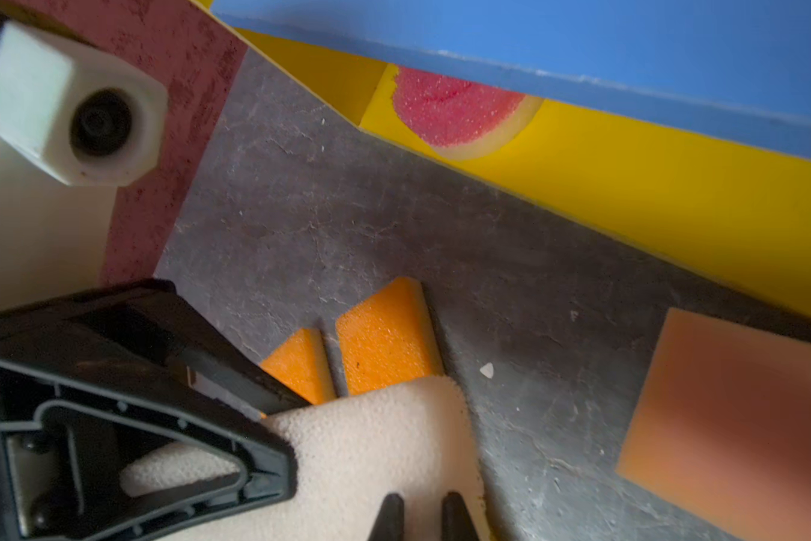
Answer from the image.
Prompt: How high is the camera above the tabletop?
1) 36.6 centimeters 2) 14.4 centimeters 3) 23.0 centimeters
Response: 3

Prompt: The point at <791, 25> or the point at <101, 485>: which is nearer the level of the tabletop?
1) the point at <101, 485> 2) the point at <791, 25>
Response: 2

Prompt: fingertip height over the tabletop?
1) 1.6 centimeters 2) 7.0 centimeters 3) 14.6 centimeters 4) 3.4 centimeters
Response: 3

